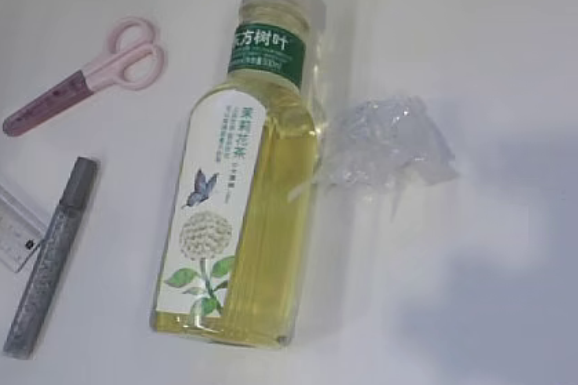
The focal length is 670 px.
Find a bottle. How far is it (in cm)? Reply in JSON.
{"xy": [237, 198], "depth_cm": 33.5}
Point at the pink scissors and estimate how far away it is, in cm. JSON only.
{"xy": [86, 73], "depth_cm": 45.2}
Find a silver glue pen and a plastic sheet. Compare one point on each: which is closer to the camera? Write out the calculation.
Silver glue pen: at (51, 253), depth ≈ 42.3 cm
Plastic sheet: at (382, 142), depth ≈ 34.5 cm
Depths: 34.5 < 42.3
Closer: plastic sheet
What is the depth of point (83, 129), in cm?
45.2
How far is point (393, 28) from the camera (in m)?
0.403
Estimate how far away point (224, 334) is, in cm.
32.7
